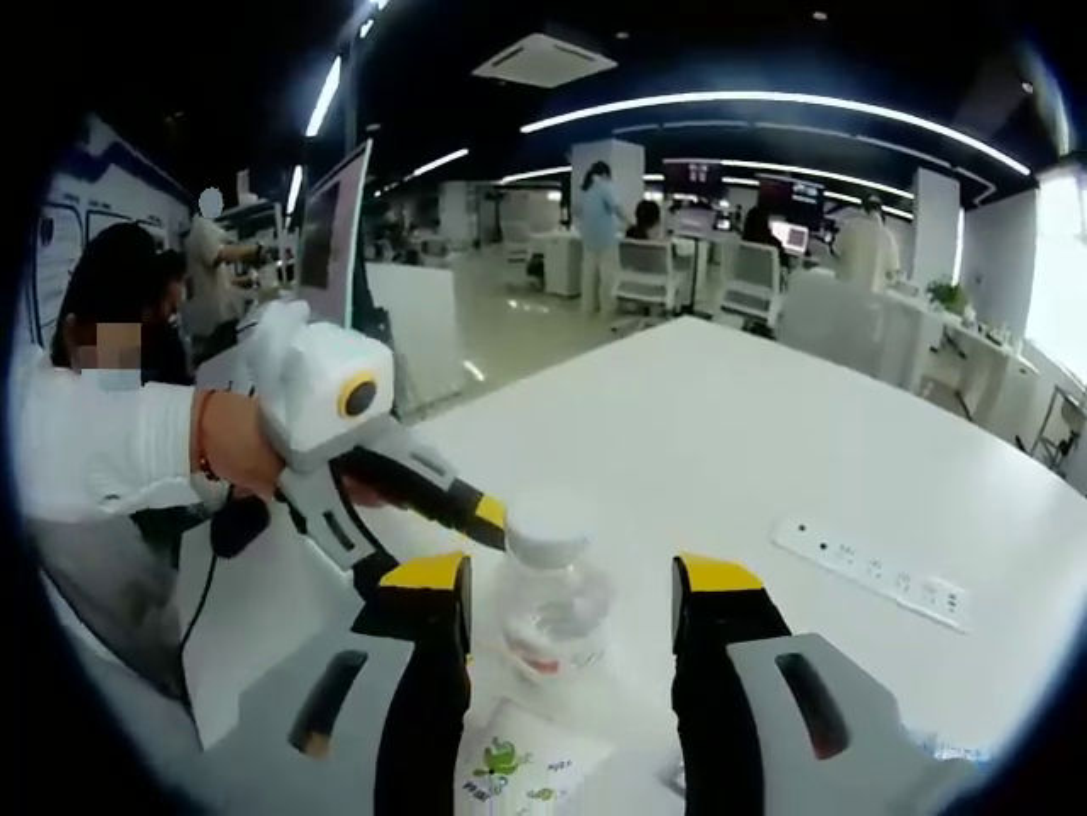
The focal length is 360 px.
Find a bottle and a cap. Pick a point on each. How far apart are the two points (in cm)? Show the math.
Bottle: at (556, 595), depth ≈ 12.6 cm
Cap: at (549, 519), depth ≈ 12.0 cm
Offset in the image plane ≈ 3.6 cm
Depth offset = 12.6 - 12.0 = 0.6 cm
Straight-line distance = √(offset in the image plane² + depth offset²) = √(3.6² + 0.6²) = 3.6 cm
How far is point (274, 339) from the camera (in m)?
0.130
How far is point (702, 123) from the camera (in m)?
3.670
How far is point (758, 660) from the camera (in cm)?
4.8
